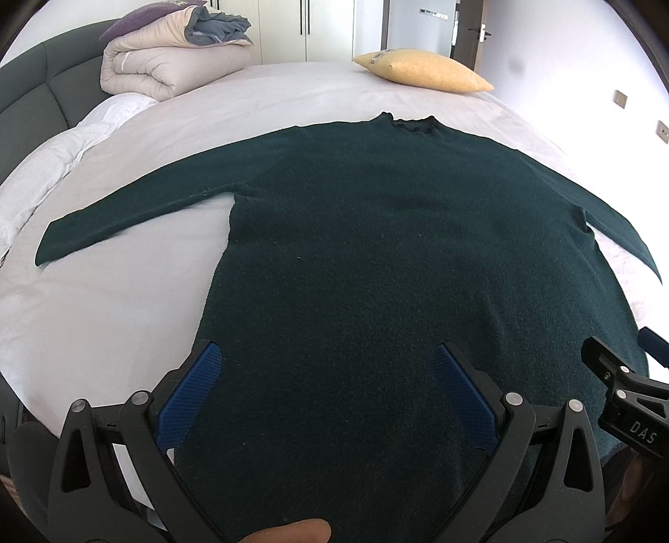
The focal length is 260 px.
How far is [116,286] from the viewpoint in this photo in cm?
17.9

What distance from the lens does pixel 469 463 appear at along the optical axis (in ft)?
0.329

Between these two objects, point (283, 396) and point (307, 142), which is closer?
point (283, 396)

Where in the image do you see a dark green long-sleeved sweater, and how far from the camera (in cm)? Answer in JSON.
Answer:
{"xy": [376, 259], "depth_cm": 19.0}

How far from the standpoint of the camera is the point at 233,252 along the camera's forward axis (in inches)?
7.79

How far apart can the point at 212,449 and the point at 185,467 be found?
0.024 metres

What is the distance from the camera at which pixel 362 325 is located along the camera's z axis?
159 mm

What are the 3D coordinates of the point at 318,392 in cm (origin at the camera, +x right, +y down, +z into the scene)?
(-0.5, 6.8, 13.3)

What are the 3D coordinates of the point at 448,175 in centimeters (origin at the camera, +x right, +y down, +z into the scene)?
(14.3, -11.3, 26.4)

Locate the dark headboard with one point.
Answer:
(25, 84)

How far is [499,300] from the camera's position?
164 millimetres

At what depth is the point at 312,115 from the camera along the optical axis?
1.402 ft

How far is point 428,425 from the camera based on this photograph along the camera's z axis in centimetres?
11.8

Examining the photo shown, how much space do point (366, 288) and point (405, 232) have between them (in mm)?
67

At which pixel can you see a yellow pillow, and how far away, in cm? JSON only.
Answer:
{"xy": [422, 72], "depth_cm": 57.8}

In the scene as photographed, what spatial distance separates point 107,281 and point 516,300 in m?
0.363

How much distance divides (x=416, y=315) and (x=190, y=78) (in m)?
1.266

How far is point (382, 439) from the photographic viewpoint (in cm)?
11.5

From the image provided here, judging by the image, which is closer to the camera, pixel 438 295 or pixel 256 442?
pixel 256 442

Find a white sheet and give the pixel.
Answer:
[104, 301]

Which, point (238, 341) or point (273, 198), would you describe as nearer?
point (238, 341)
